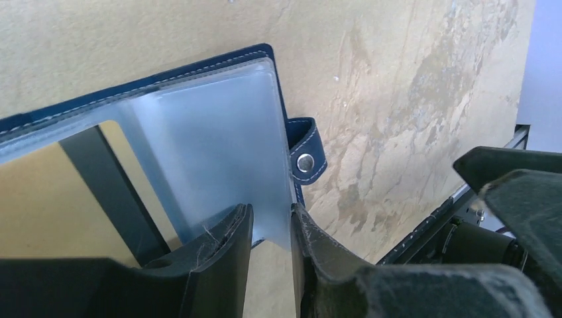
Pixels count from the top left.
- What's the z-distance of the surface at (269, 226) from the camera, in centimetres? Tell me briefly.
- The depth is 15.3 centimetres.
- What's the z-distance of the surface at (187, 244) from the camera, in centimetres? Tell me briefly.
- The depth is 8.8 centimetres.
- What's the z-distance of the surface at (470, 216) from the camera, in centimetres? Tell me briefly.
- The depth is 37.5 centimetres.
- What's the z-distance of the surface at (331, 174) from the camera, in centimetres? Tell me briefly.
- The depth is 19.9 centimetres.
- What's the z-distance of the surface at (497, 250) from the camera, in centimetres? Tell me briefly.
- The depth is 28.1 centimetres.
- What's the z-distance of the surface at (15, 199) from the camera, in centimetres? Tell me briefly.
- The depth is 9.5 centimetres.
